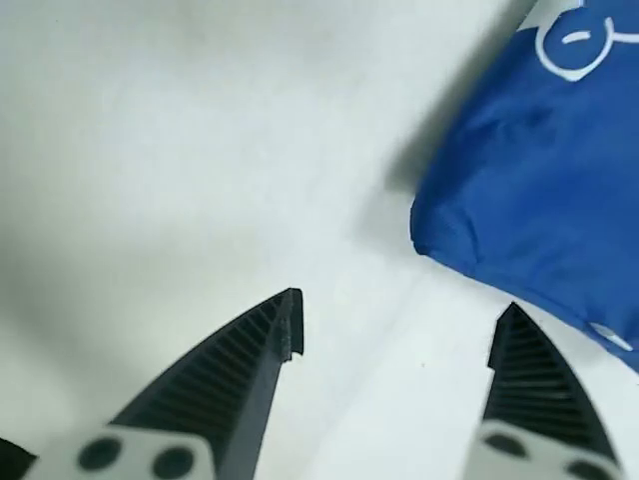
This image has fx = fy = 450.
* **the table located at (151, 131) depth:** 20 cm.
* **the folded blue shirt located at (539, 191) depth value:** 18 cm.
* **deeper of point (94, 318) and point (506, 385):** Point (94, 318).
* **measured distance the table located at (151, 131) to point (211, 99):** 3 cm.
* **point (186, 52)–the folded blue shirt located at (539, 191) distance:** 15 cm.
* **farther from camera (point (512, 410) vs point (186, 52)):** Point (186, 52).
* **point (211, 99) range from camera:** 19 cm.
